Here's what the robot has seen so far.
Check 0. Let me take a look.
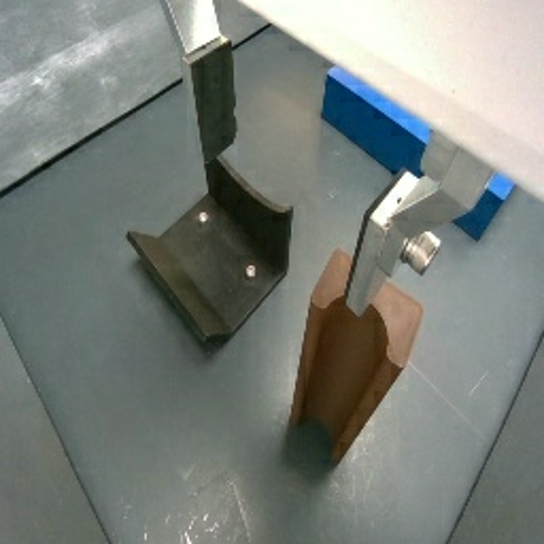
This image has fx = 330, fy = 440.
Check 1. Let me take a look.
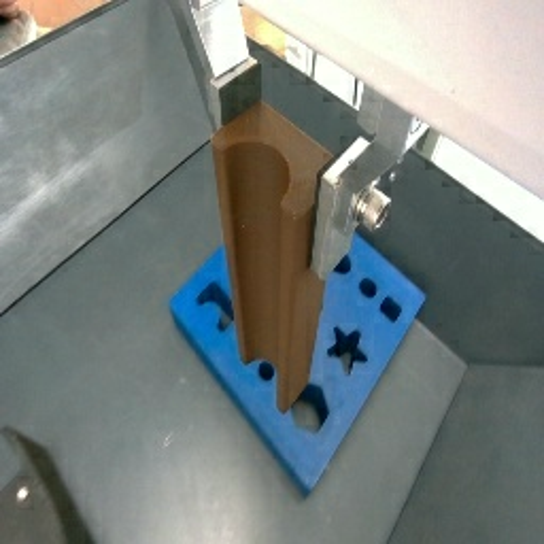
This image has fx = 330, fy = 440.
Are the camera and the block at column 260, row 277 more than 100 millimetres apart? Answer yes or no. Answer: Yes
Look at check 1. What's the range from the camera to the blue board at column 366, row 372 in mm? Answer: Its depth is about 371 millimetres.
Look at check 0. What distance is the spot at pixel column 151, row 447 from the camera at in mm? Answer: Approximately 270 millimetres.
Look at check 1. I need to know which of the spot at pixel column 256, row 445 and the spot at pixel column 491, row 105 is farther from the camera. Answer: The spot at pixel column 256, row 445 sits farther back.
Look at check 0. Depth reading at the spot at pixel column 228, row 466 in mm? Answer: It's roughly 265 millimetres from the lens.
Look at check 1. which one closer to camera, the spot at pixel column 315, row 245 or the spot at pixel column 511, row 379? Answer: It looks like the spot at pixel column 315, row 245 is nearer.
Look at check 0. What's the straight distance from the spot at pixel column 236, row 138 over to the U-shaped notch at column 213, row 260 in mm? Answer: The distance is about 154 millimetres.
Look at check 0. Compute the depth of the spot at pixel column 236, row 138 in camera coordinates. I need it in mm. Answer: Maybe 434 millimetres.
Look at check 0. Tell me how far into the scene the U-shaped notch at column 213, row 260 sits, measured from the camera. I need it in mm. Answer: I'd say 341 millimetres.
